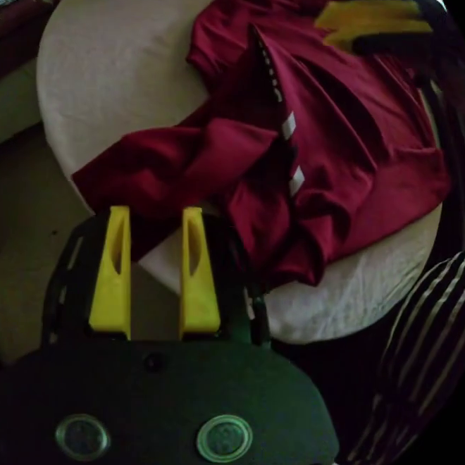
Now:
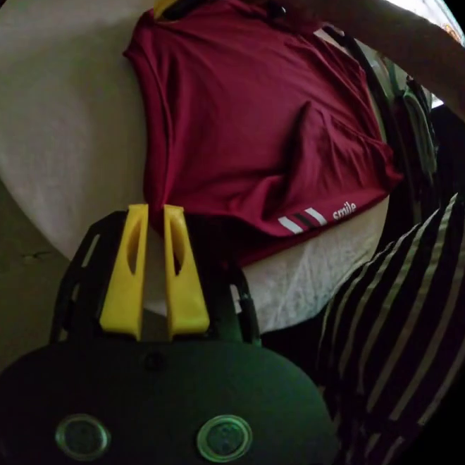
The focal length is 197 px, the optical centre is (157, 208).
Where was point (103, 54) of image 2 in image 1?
[161, 60]
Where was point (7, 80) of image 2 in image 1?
[67, 88]
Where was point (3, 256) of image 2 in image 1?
[58, 249]
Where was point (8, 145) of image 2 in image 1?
[74, 152]
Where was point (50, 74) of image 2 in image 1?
[110, 81]
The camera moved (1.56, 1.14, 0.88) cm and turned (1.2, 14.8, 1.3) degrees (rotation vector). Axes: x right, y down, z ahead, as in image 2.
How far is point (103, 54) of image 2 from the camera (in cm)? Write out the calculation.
Match in image 1: (161, 60)
Lens distortion: too large to triangulate
Estimated depth ≈ 21.2 cm
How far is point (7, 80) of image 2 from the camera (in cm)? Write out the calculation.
Match in image 1: (67, 88)
Lens distortion: too large to triangulate
Estimated depth ≈ 18.5 cm
